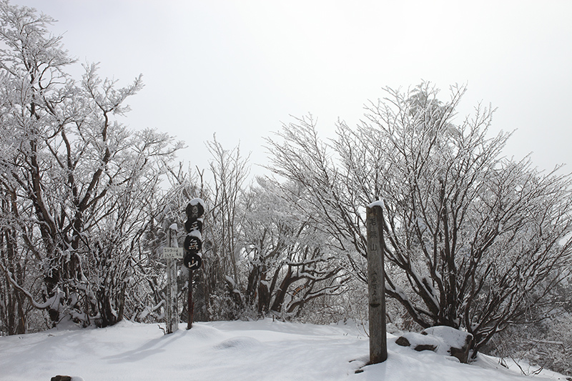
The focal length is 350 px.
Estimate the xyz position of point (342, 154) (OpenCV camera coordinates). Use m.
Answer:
(0.95, -0.61, 5.85)

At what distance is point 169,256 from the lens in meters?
6.07

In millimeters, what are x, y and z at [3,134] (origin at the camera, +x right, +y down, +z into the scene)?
(-4770, -955, 5945)

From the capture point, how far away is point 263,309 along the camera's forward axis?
997 cm

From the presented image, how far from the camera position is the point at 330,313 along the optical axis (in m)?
13.7

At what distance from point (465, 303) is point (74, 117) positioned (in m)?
7.72

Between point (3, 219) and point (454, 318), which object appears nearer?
point (454, 318)

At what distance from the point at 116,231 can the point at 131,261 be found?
72 centimetres

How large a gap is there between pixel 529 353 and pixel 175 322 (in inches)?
331

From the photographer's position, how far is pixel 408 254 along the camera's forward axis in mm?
5145

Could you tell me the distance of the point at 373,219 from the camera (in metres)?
4.05

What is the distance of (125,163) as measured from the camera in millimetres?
7285

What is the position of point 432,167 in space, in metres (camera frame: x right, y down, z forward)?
(2.21, -0.35, 5.31)

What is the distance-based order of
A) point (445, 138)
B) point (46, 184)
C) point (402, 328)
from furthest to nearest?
point (402, 328) → point (46, 184) → point (445, 138)

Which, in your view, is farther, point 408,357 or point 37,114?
point 37,114

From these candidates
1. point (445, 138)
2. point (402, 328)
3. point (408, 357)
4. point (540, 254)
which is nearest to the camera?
point (408, 357)

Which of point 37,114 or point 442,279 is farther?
point 37,114

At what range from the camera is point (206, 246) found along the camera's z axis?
33.9 ft

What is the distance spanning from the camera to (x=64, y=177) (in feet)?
22.1

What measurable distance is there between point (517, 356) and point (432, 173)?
714cm

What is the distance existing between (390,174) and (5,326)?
441 inches

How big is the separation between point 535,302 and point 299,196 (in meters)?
3.84

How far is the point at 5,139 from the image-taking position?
5918 millimetres
